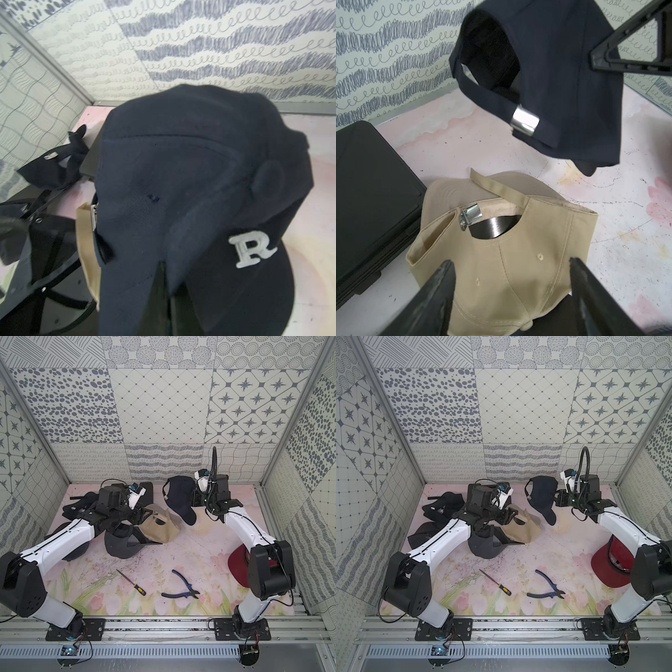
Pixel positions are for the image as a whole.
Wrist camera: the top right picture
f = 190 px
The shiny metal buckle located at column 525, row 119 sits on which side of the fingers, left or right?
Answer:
Right.
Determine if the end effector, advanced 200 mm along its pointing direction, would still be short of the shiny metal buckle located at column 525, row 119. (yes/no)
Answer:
No.
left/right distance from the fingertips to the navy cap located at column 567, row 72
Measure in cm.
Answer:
Right 5.1 cm.
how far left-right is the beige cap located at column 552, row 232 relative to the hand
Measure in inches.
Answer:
Right 2.1 in.
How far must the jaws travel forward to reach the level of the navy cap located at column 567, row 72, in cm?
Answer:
Around 13.2 cm.
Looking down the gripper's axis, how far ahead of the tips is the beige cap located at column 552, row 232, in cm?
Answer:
Around 12.0 cm.
